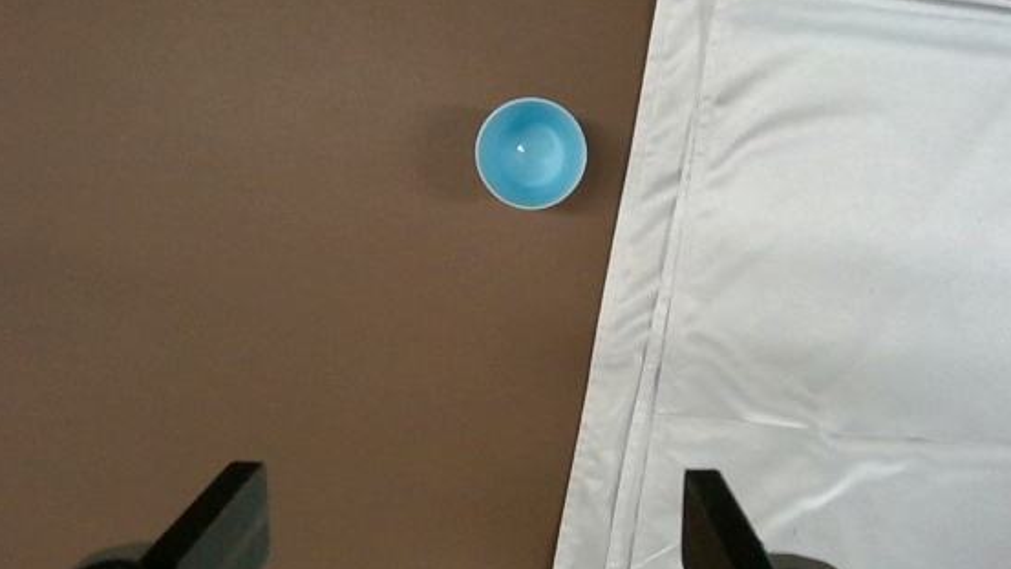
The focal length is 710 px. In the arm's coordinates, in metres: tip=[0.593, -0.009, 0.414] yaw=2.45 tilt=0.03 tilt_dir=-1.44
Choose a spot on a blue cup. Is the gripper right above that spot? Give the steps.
Blue cup: at (529, 147)
Where the gripper would land: (522, 275)
Offset right in the image ≈ 0.008 m
Offset up in the image ≈ 0.104 m
Image right, in the arm's axes = (cos(yaw), sin(yaw)) = (cos(2.45), sin(2.45)) = (-0.770, 0.638)
Image up, in the arm's axes = (-sin(yaw), cos(yaw)) = (-0.638, -0.770)
Move = offset right * image right + offset up * image up = 0.008 * (-0.770, 0.638) + 0.104 * (-0.638, -0.770) = (-0.073, -0.075) m
New position = tip + move = (0.593, -0.009) + (-0.073, -0.075) = (0.520, -0.084) m
Distance to move = sqrt((-0.073)^2 + (-0.075)^2) = 0.105 m
Lined up (within 0.02 m)? 0.105 >= 0.02, so no
